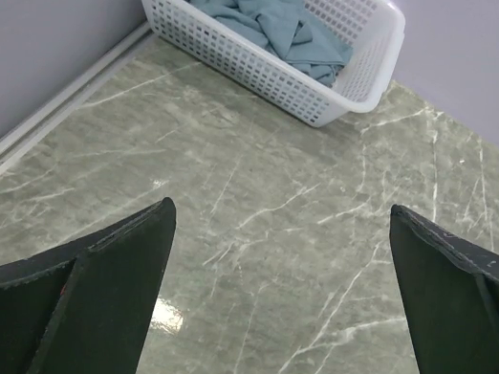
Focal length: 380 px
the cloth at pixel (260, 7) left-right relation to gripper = Left.
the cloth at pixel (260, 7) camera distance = 51.4 cm.
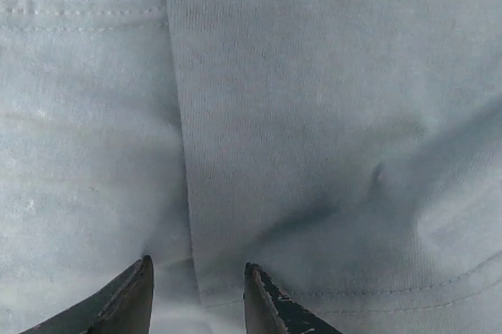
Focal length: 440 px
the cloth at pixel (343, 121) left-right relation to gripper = Right.
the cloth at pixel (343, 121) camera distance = 12.2 cm.
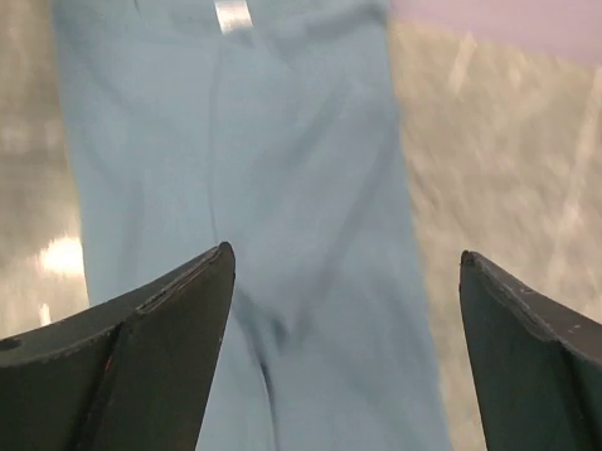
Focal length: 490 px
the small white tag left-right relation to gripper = Left.
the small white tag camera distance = 38.4 cm.
